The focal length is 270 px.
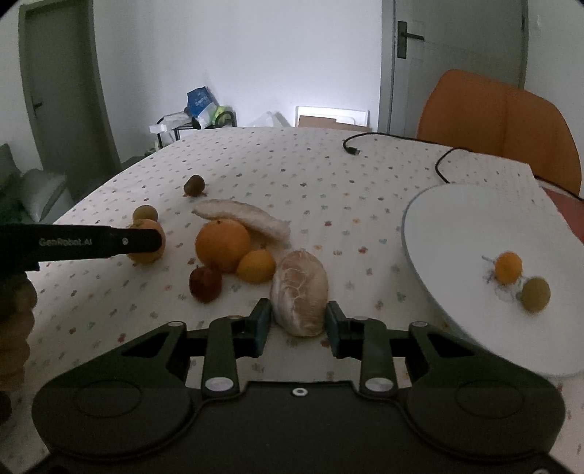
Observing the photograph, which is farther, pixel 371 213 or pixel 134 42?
pixel 134 42

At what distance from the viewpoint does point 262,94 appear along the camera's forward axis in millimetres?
1597

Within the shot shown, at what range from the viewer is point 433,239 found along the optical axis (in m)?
0.19

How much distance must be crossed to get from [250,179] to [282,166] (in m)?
0.05

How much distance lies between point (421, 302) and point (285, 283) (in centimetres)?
9.9

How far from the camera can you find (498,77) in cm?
100.2

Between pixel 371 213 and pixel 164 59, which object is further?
pixel 164 59

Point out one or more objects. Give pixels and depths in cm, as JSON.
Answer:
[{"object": "peeled pomelo segment", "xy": [300, 296], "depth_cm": 13.0}]

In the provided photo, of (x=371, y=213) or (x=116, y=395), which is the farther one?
(x=371, y=213)

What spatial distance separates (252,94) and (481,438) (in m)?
1.92

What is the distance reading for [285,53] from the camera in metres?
1.39

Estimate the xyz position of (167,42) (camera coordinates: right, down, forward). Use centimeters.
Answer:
(-102.3, -154.0, 150.3)

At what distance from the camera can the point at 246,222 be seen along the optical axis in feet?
0.68

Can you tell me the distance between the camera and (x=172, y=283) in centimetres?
19.4

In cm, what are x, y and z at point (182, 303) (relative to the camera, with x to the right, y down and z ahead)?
(-8.3, 4.3, 17.8)

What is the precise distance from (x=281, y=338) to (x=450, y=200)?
0.18 m

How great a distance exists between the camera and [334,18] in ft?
3.80

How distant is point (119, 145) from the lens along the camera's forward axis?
2.14m
